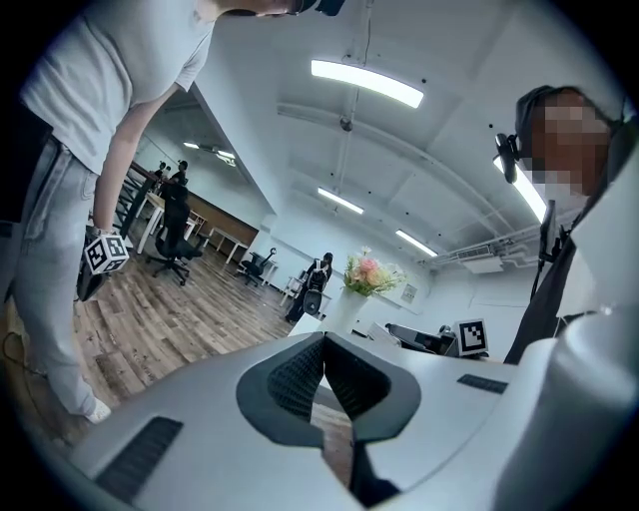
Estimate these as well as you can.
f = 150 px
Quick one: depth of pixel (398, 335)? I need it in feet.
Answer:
0.8
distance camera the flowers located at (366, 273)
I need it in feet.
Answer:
1.2
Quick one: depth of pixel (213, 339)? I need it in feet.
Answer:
3.8
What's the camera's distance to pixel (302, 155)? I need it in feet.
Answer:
11.8
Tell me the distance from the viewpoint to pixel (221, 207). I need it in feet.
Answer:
16.4
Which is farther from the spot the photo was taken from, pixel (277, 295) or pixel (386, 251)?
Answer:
pixel (386, 251)
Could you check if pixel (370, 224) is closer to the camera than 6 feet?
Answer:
No.
